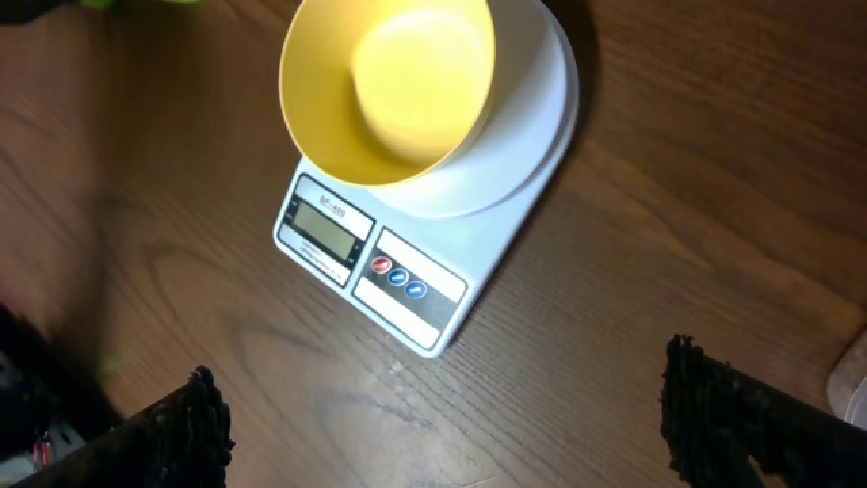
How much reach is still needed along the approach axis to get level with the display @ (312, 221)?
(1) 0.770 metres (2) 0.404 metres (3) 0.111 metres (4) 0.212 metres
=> (4) 0.212 metres
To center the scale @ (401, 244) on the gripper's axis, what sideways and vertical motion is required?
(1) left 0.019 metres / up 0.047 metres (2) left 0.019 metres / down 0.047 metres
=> (2) left 0.019 metres / down 0.047 metres
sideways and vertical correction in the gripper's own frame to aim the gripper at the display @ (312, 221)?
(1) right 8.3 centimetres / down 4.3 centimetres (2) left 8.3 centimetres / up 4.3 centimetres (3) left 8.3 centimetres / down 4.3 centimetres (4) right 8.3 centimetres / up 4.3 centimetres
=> (3) left 8.3 centimetres / down 4.3 centimetres
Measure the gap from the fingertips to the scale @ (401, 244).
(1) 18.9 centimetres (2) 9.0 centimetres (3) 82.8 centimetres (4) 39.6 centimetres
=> (1) 18.9 centimetres
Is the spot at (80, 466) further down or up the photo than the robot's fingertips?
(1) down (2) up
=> (1) down
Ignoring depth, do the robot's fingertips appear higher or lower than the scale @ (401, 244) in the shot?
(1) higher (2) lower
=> (2) lower
